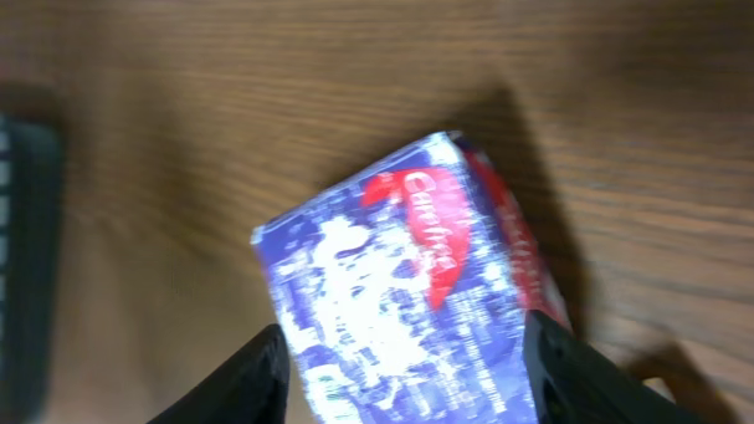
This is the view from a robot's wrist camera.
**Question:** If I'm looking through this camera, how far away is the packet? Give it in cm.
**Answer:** 13.4 centimetres

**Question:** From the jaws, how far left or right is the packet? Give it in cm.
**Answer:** right 0.5 centimetres

